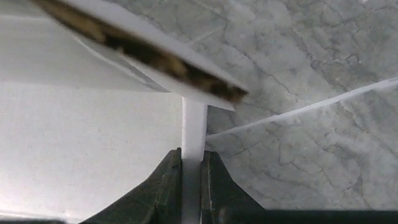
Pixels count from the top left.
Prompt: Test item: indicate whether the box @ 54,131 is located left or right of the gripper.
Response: Left!

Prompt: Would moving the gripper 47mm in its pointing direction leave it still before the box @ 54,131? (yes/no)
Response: No.

